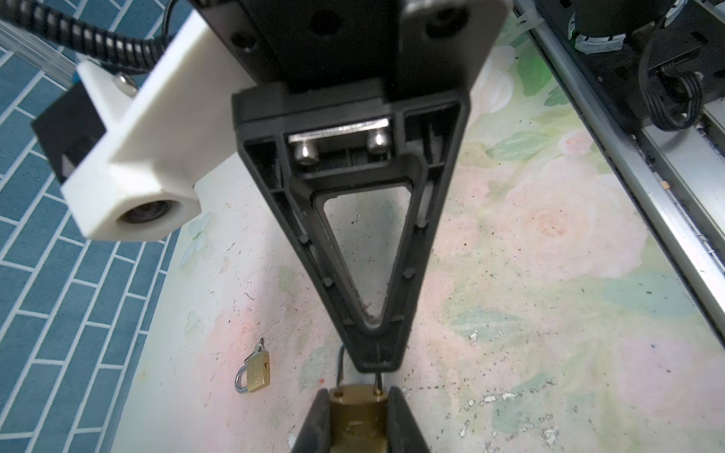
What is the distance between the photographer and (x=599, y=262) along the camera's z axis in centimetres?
18.2

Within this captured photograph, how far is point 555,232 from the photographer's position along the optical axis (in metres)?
0.20

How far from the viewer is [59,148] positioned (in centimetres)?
8.9

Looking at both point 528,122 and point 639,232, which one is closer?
point 639,232

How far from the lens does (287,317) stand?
31.5 cm

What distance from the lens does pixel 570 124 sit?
235 millimetres

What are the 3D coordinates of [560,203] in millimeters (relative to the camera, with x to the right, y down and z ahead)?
(154, -16, 211)

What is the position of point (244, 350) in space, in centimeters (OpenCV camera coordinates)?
(-15.4, 15.1, 33.1)

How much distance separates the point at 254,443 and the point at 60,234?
0.51 meters

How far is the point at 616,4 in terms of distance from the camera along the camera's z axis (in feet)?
0.71

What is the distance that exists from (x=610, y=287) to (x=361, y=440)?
0.20m

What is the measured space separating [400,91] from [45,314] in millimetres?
649

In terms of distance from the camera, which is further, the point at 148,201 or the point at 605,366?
the point at 605,366

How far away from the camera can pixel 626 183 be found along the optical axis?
20.7 centimetres

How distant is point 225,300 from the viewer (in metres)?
0.40

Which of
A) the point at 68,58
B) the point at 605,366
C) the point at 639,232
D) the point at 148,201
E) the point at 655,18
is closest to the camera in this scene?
the point at 148,201

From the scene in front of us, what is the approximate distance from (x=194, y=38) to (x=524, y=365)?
0.23m
